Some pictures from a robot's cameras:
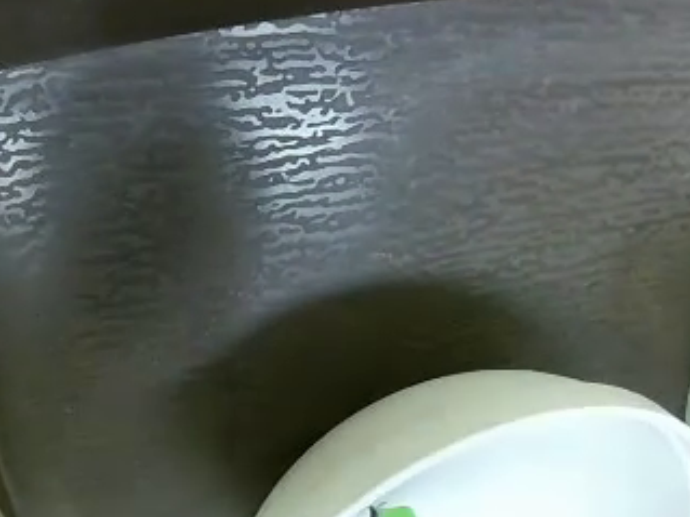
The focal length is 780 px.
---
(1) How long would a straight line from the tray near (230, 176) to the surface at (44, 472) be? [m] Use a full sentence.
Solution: distance from the tray near (230, 176) to the surface at (44, 472) is roughly 0.077 m
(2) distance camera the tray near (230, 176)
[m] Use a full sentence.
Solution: The camera depth at the tray near (230, 176) is 0.150 m.
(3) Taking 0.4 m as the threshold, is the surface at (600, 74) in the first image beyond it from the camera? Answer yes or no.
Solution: No
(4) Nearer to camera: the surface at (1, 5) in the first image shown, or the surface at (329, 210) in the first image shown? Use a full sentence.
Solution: Comparing how far the surface at (1, 5) in the first image shown and the surface at (329, 210) in the first image shown are from the camera, the nearer is the surface at (1, 5) in the first image shown.
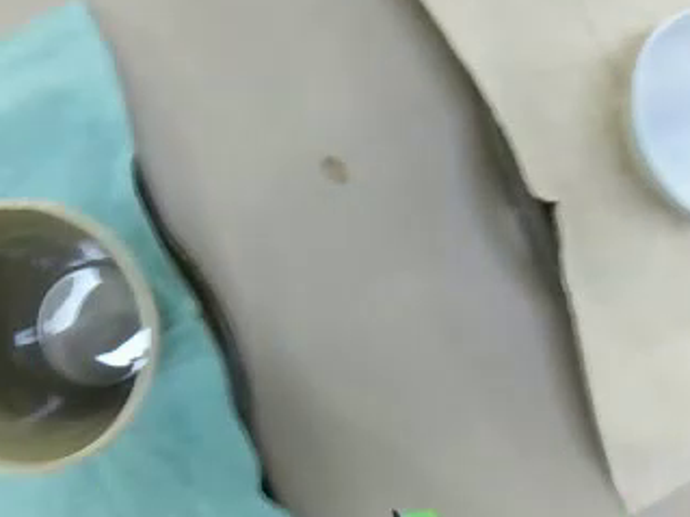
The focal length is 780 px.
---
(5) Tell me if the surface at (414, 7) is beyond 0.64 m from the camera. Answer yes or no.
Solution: No
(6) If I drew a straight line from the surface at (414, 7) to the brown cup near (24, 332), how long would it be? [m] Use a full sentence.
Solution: The surface at (414, 7) and the brown cup near (24, 332) sit about 0.270 m from each other.
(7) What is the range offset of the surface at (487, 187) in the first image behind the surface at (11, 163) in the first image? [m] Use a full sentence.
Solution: Taking the surface at (11, 163) in the first image as the reference, the surface at (487, 187) in the first image is farther away by 0.031 m.
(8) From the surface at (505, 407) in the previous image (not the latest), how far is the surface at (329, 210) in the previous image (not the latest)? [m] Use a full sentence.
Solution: The surface at (329, 210) in the previous image (not the latest) lies at a distance from the surface at (505, 407) in the previous image (not the latest) of about 0.055 m.
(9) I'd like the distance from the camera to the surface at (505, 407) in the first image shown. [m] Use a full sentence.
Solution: The distance between the lens and the surface at (505, 407) in the first image shown is 0.128 m.
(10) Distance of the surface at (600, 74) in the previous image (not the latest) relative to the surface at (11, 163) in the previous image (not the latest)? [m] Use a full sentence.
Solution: The distance from the surface at (11, 163) in the previous image (not the latest) to the surface at (600, 74) in the previous image (not the latest) is 0.125 m.
